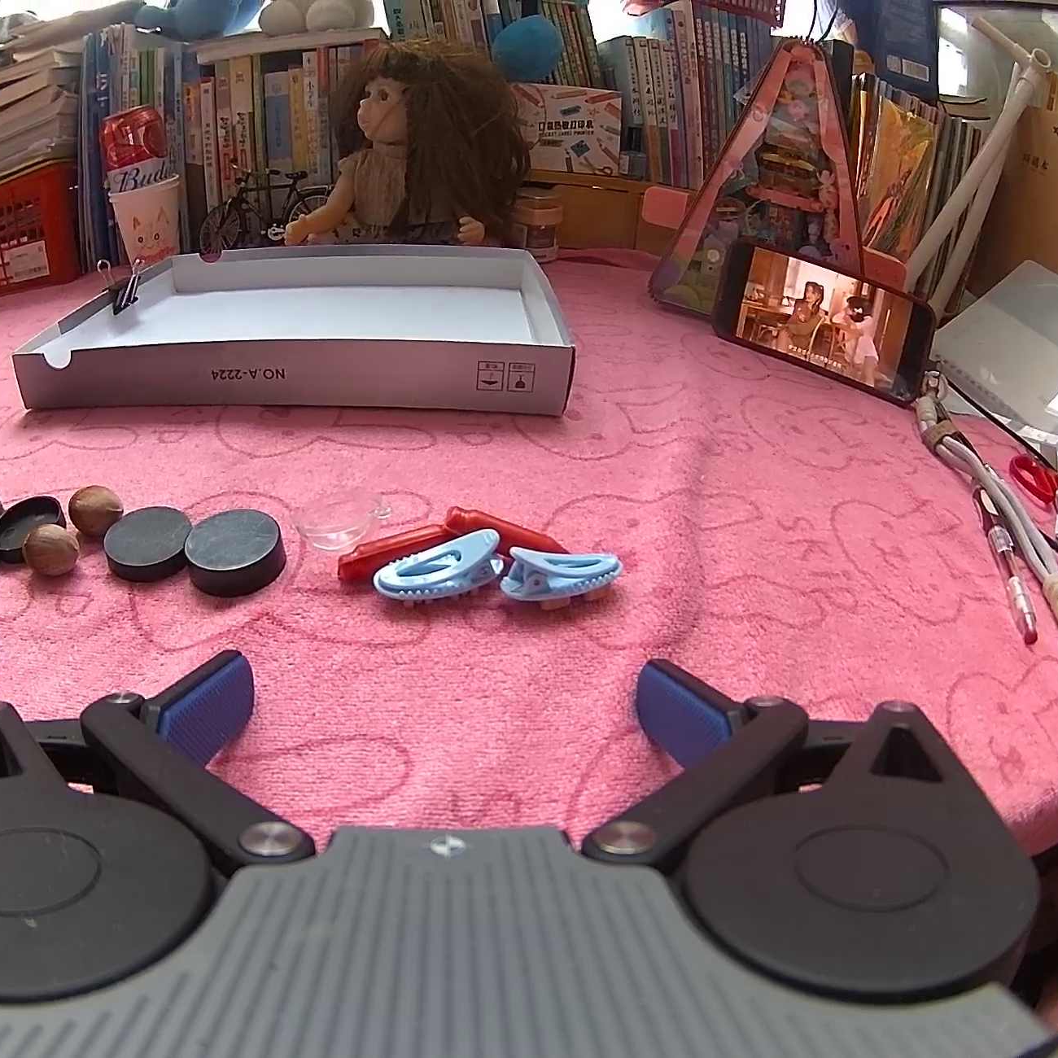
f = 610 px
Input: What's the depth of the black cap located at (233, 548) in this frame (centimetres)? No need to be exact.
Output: About 19 centimetres.
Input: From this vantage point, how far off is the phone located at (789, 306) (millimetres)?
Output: About 375 millimetres.
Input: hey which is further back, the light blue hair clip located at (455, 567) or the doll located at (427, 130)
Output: The doll.
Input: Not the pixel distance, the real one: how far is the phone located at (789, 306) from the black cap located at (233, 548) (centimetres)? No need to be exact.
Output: About 40 centimetres.
